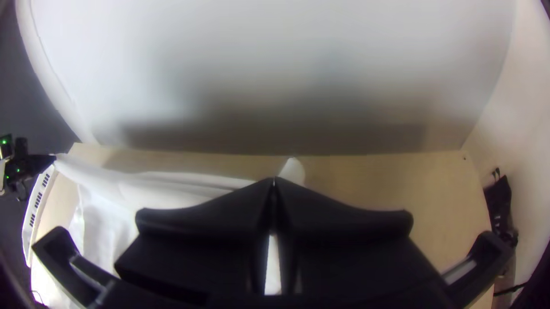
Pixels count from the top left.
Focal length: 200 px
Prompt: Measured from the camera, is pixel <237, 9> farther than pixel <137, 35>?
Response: no

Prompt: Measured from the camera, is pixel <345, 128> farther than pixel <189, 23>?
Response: yes

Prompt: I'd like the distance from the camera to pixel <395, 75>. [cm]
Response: 28.7

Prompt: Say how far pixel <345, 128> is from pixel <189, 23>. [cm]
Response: 36.8

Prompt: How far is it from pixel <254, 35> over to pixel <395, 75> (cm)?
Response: 24.7

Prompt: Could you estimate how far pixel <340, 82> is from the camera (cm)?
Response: 32.3

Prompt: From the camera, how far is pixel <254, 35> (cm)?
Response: 28.7

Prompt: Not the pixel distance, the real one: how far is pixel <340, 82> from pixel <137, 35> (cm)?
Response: 41.7

